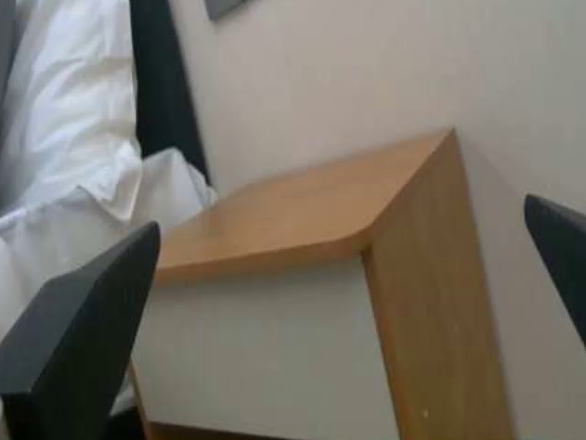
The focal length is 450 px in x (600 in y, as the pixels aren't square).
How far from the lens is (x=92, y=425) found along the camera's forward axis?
95 mm

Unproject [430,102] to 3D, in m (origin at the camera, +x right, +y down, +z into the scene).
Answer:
(0.202, -0.129, 0.650)

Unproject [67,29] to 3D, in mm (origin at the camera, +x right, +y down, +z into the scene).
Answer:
(-384, -244, 763)

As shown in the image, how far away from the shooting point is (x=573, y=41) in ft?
1.753

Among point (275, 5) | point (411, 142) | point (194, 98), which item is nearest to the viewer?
point (411, 142)

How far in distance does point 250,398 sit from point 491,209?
0.392 m

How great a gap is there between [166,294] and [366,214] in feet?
0.843

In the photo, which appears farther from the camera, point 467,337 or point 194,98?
point 194,98

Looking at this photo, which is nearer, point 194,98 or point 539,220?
point 539,220

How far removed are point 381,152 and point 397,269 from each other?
27.0 centimetres

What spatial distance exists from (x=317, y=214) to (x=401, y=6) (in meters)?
0.314

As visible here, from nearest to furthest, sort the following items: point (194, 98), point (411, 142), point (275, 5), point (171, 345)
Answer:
1. point (171, 345)
2. point (411, 142)
3. point (275, 5)
4. point (194, 98)

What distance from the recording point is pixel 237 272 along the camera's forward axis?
44.3 centimetres

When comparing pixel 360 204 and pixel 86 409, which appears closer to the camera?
pixel 86 409

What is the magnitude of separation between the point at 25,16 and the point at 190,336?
54.5 centimetres

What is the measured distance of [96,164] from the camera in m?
0.733

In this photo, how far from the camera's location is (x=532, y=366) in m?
0.670

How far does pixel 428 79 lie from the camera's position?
643mm

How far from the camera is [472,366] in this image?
57.4 cm

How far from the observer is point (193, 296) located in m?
0.509

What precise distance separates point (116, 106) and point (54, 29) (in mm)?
140

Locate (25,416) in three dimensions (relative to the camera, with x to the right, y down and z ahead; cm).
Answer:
(-4.4, 2.4, 7.8)

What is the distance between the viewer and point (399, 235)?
43.2 centimetres
